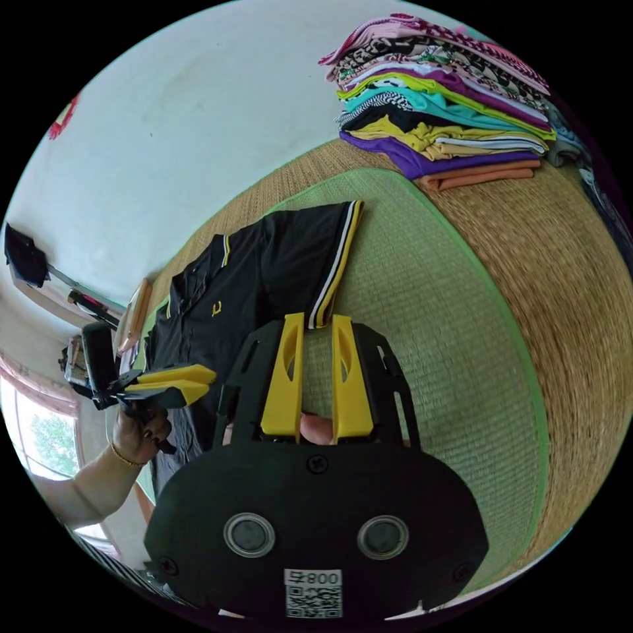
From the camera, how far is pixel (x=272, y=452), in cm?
Close to 4.7 cm.
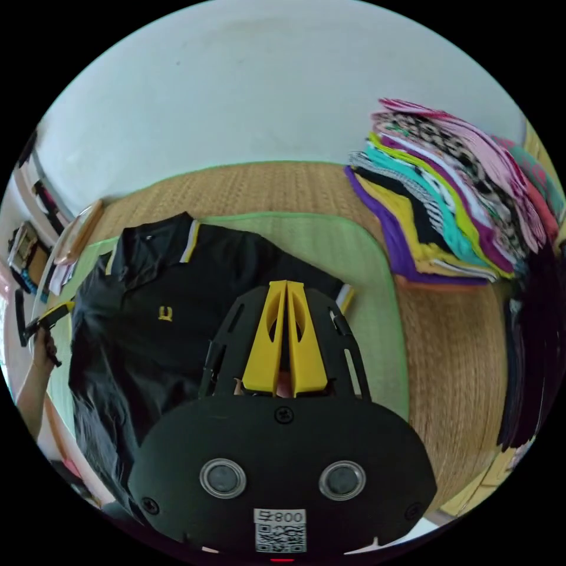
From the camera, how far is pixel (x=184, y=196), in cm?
Close to 43.8 cm.
